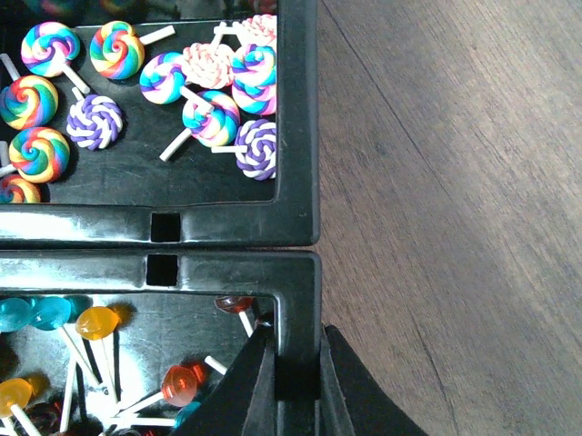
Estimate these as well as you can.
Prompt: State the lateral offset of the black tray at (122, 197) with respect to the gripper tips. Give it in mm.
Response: 80 to the left

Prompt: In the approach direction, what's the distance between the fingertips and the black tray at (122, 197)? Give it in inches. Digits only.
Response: 3.1

